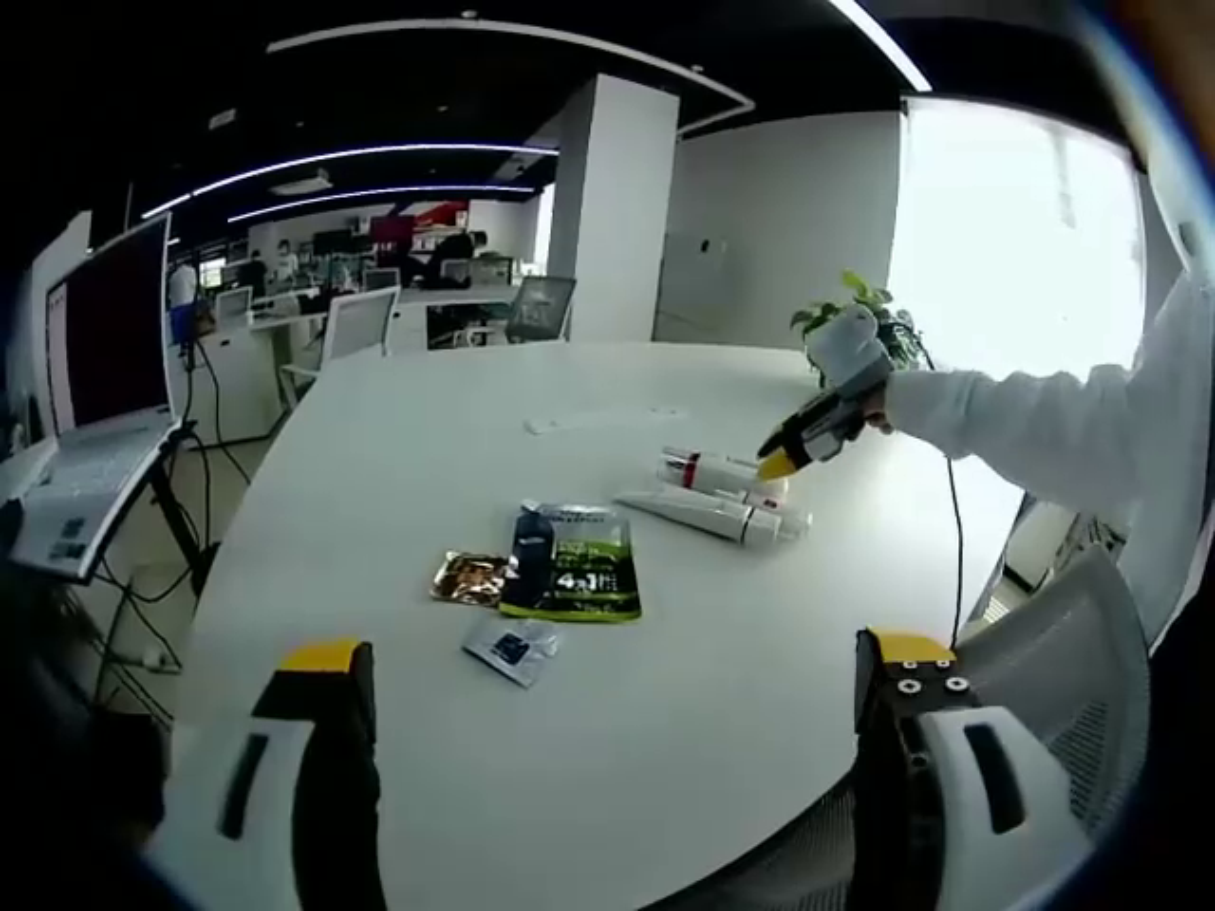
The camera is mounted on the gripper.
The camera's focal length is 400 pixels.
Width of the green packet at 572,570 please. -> 4.6 inches
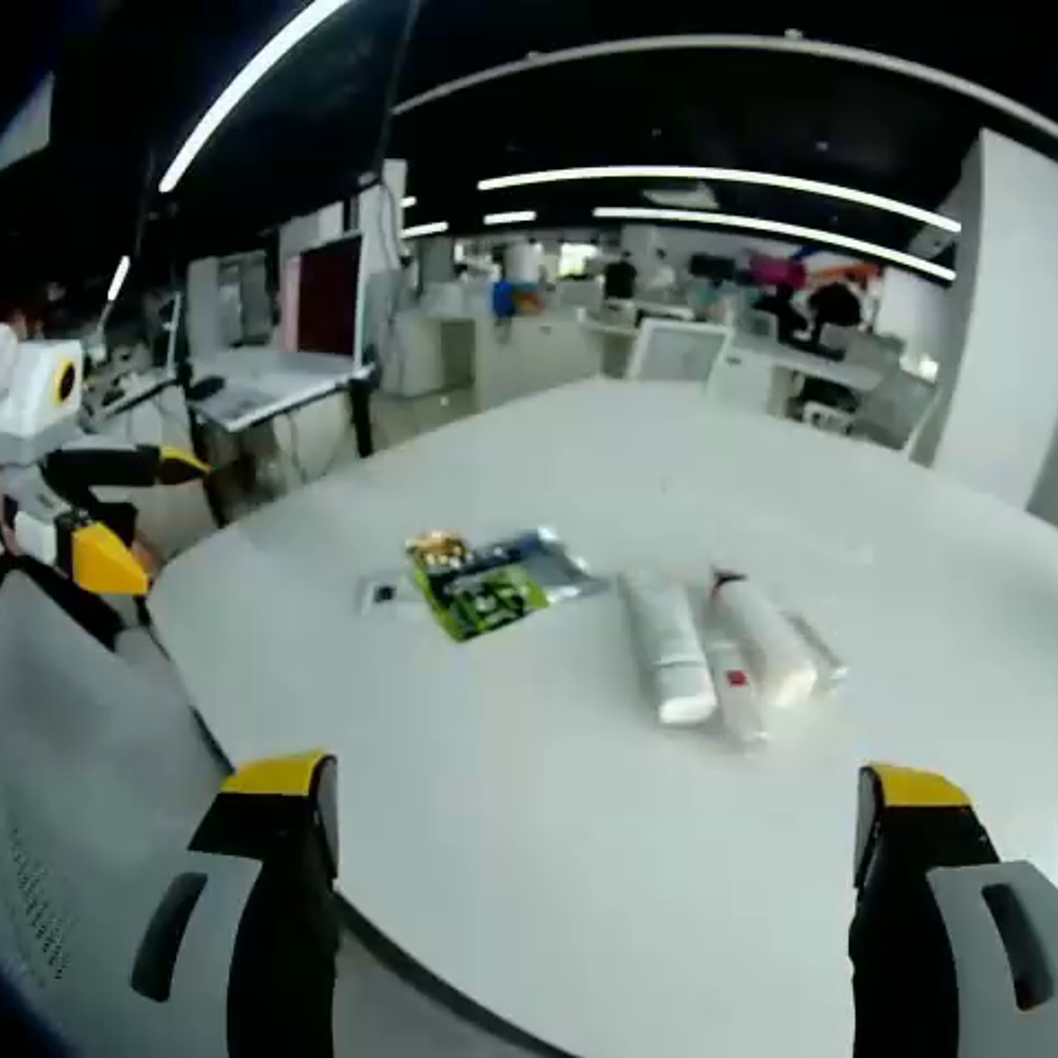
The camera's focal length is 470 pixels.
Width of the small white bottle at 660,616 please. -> 1.8 inches
